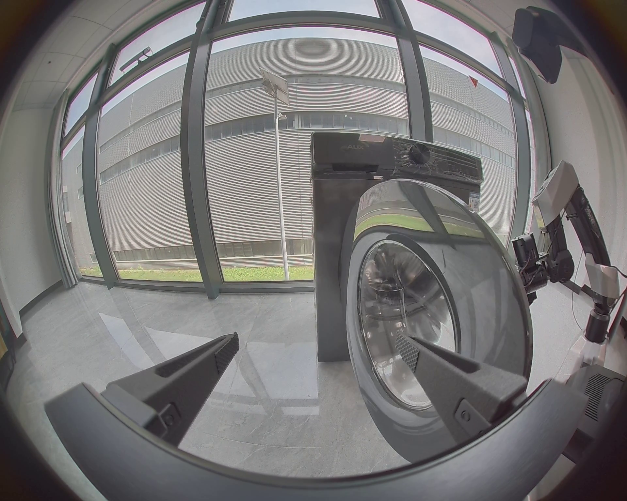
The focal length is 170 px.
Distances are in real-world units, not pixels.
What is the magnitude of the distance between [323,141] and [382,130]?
2.744ft

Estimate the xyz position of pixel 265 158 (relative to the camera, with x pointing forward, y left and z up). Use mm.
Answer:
(950, 295, 571)

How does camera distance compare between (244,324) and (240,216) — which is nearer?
(244,324)

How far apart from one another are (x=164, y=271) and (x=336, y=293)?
60.28 inches

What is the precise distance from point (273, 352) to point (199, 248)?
2.559 ft

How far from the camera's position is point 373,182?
39.7 centimetres

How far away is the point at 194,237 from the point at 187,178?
1.217ft

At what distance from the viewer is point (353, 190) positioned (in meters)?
0.41

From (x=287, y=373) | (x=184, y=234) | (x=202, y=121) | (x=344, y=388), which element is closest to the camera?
(x=344, y=388)

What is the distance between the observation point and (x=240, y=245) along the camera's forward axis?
44.58 inches

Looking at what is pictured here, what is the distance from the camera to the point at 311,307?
101.1 cm

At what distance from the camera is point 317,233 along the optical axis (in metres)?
0.44

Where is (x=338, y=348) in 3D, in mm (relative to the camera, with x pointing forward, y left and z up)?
(592, -99, -379)

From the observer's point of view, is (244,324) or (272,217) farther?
(272,217)

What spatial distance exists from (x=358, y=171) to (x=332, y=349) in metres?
0.61

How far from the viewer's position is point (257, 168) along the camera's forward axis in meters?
0.97

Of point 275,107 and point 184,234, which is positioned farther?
point 184,234

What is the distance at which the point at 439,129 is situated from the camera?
0.86 meters

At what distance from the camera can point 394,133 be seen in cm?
89.6

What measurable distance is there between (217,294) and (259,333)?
0.54 meters

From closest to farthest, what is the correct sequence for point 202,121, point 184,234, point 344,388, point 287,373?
point 344,388
point 287,373
point 202,121
point 184,234

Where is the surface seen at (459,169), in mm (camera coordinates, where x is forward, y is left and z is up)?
(378, -441, 243)

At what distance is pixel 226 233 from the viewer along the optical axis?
3.609 ft
